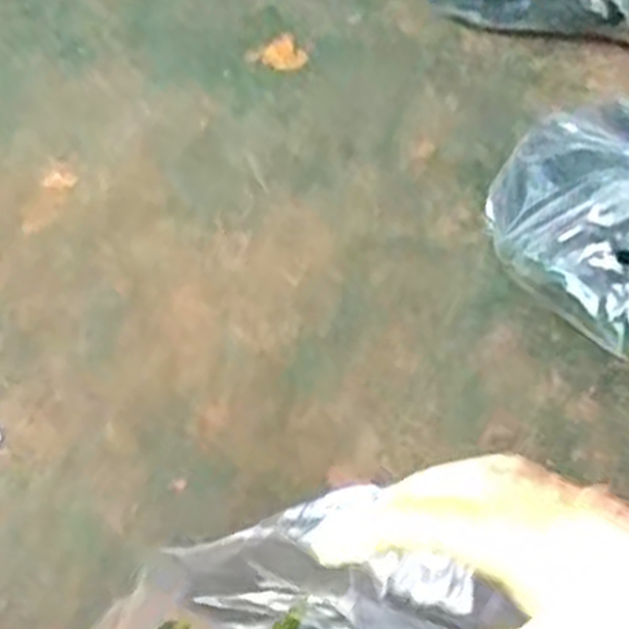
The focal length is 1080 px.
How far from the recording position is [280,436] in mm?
1015

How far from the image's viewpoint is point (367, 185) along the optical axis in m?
1.258

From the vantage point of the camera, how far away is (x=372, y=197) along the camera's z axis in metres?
1.242

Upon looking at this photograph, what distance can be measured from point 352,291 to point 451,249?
114mm

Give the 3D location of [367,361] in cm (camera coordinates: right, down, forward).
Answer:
(5.2, 4.7, 105.7)

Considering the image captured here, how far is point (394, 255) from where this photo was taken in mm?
1158

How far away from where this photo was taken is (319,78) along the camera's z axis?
1.366 meters

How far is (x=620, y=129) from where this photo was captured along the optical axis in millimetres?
1058

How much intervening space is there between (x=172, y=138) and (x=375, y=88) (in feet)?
0.816

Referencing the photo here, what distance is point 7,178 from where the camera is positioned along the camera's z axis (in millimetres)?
1294

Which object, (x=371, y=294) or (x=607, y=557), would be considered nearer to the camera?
(x=607, y=557)

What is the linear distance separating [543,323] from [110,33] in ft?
2.358

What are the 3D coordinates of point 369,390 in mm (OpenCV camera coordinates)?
(53, 73, 1032)

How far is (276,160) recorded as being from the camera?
50.87 inches

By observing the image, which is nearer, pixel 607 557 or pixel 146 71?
pixel 607 557

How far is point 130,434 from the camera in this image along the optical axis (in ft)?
3.370

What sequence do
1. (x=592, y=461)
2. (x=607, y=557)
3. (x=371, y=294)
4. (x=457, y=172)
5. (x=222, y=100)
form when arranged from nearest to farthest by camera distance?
(x=607, y=557) < (x=592, y=461) < (x=371, y=294) < (x=457, y=172) < (x=222, y=100)

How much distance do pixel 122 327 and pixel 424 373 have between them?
0.316 metres

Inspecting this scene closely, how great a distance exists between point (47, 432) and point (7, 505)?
3.09 inches

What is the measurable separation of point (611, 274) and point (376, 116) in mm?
451

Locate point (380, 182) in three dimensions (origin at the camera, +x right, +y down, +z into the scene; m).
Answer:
(0.077, -0.147, 1.254)

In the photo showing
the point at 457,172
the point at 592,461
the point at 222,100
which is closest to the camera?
the point at 592,461

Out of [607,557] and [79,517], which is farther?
[79,517]
